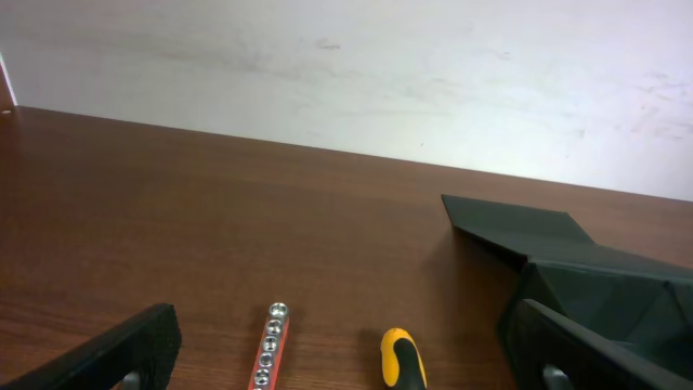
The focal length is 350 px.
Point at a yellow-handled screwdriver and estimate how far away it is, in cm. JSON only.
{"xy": [403, 364], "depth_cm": 24.3}
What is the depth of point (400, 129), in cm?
61.4
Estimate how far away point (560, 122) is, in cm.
60.3
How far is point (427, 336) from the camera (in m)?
0.30
